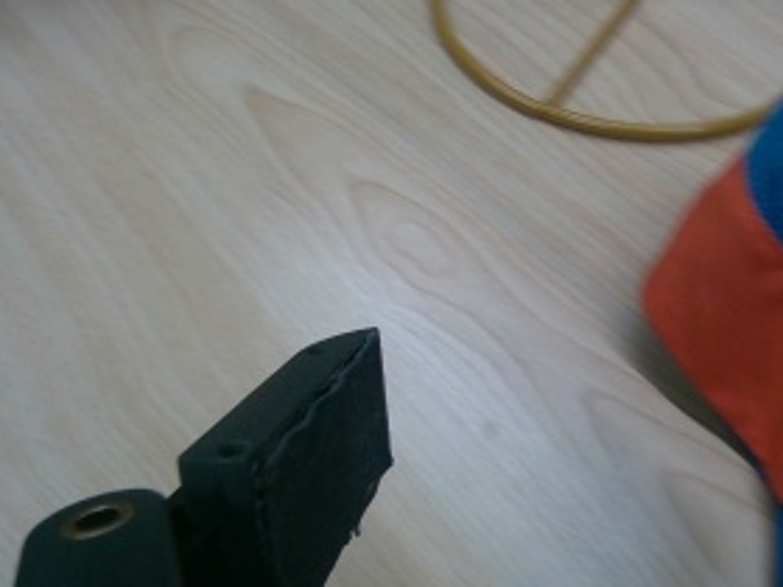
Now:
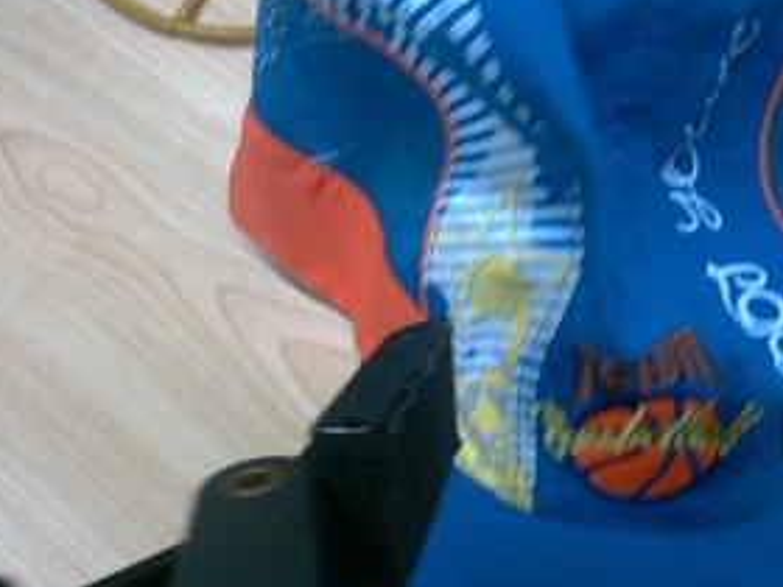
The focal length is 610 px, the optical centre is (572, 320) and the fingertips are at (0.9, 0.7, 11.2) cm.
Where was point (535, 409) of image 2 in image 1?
out of view
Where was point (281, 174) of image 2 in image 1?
[748, 271]
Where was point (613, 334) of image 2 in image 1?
out of view
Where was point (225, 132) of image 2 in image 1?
[592, 222]
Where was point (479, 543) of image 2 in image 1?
out of view
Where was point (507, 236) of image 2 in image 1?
out of view
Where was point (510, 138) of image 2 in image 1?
out of view
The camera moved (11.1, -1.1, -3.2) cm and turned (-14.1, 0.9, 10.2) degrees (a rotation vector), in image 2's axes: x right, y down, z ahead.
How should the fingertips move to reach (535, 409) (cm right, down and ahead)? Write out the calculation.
Match in image 1: out of view, so can't triangulate
Depth by eye ~ 12.3 cm
Right of the camera = (x - centre x) * depth / focal length = (535 - 572) * 12.3 / 610 = -0.7 cm
Down from the camera = (y - centre y) * depth / focal length = (409 - 320) * 12.3 / 610 = 1.8 cm
Offset = (right, down, depth) - fingertips = (-0.7, 1.8, 12.3) - (0.9, 0.7, 11.2) = (-1.6, 1.1, 1.1) cm
Would closing now pinch that exact spot? maybe
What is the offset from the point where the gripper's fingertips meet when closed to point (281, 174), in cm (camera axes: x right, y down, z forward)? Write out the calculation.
Match in image 1: (748, 271)
Lens distortion: small
Without the rotation = (748, 271) rotated by (14.1, -0.9, -10.2) degrees = (722, 83)
Parallax in x = 722 - 281 = 441 px
Pixels from centre = 722 - 572 = 150 px
Depth = (focal length * move right - pixels from centre * move ahead) / parallax = (610 * 11.1 - 150 * (-3.2)) / 441 = (6771 - (-480)) / 441 = 7251 / 441 = 16.4 cm
Right of the camera = (x - centre x) * depth / focal length = (281 - 572) * 16.4 / 610 = -7.8 cm
Down from the camera = (y - centre y) * depth / focal length = (174 - 320) * 16.4 / 610 = -3.9 cm
Offset = (right, down, depth) - fingertips = (-7.8, -3.9, 16.4) - (0.9, 0.7, 11.2) = (-8.7, -4.6, 5.2) cm
Would closing now pinch that exact spot? no
